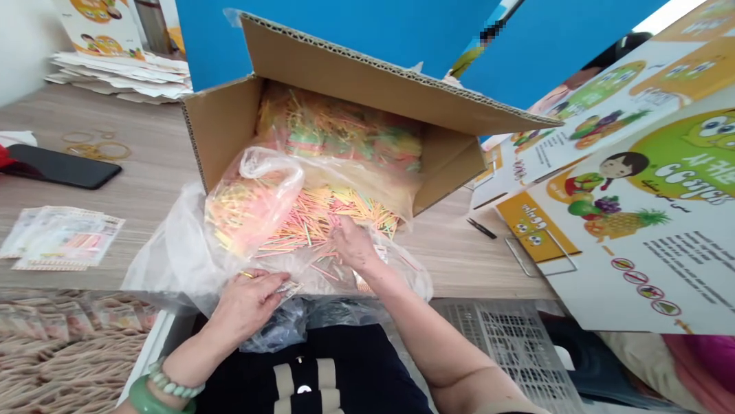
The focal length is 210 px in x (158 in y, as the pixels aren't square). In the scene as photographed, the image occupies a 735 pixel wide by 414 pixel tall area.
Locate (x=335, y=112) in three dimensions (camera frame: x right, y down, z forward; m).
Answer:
(-0.066, -0.247, 0.441)

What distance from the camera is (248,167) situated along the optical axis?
281mm

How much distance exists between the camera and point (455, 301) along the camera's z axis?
3.328 feet

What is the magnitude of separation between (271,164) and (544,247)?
30.38 inches

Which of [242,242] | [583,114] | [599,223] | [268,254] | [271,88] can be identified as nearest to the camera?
[242,242]

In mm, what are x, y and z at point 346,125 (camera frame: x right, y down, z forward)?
(-48, -221, 458)

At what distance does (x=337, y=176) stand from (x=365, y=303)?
1.139ft

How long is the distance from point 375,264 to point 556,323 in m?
1.486

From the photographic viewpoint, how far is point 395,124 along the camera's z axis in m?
0.530

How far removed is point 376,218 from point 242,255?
298 millimetres

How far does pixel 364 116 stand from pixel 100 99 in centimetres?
60.5

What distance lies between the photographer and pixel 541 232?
2.285ft

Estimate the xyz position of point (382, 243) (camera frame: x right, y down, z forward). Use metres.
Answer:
(0.031, 0.108, 0.478)

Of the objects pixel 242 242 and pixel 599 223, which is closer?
pixel 242 242

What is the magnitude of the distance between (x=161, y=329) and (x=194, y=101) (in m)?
0.479

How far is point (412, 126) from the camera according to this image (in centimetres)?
55.6

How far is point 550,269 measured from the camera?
0.652 m

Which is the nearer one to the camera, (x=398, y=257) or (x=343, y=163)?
(x=343, y=163)

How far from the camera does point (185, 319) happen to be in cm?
33.1

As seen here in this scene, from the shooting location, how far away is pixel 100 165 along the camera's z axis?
0.327m

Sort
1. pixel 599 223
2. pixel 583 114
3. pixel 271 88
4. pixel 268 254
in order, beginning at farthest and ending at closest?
1. pixel 583 114
2. pixel 599 223
3. pixel 271 88
4. pixel 268 254

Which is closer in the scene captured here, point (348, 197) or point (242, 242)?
point (242, 242)

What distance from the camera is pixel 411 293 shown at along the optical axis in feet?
1.029
